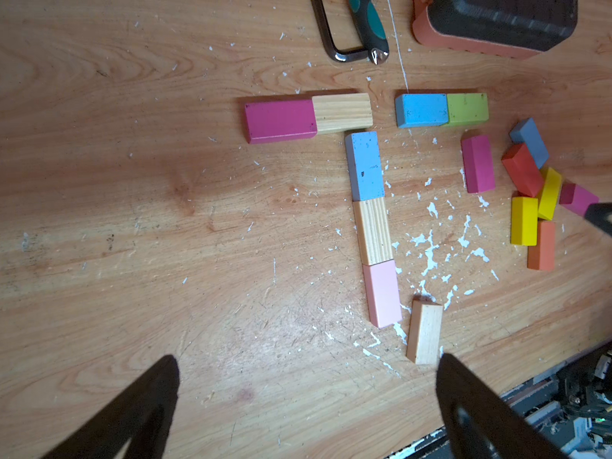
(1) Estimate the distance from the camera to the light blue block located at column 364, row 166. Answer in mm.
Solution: 245 mm
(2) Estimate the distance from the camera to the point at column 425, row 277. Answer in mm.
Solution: 290 mm
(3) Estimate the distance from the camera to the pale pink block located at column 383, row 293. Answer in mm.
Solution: 256 mm
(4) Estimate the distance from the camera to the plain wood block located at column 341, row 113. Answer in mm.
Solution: 236 mm
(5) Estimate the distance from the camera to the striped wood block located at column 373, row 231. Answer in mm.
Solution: 251 mm
